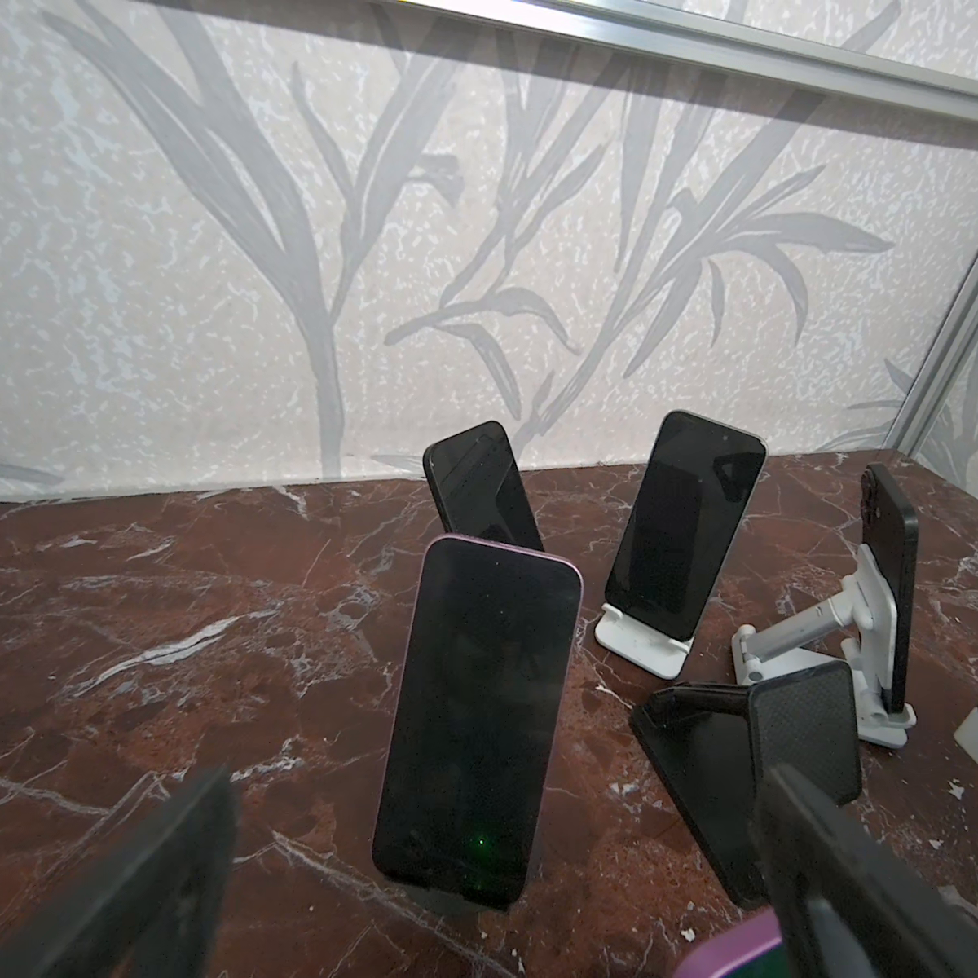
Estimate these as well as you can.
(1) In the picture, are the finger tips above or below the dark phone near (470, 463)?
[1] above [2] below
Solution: [2]
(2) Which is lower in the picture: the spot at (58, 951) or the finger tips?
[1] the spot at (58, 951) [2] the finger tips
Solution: [1]
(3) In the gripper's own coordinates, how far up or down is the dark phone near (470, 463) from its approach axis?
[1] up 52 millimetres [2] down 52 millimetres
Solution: [2]
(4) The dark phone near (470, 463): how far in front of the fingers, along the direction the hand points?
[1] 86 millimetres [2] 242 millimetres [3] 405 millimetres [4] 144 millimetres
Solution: [2]
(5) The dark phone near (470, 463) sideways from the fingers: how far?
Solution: Left 16 millimetres.
